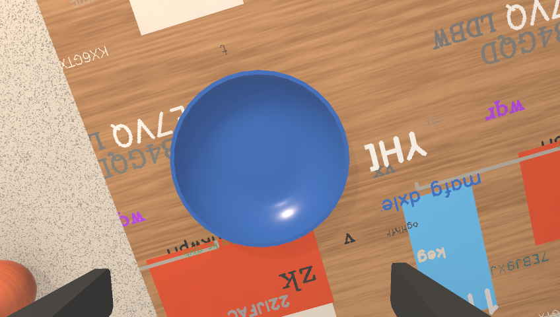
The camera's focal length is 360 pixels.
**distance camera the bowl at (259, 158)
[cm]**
29.1

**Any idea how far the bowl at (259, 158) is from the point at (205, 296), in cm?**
13.3

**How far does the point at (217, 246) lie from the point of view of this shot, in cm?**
30.7

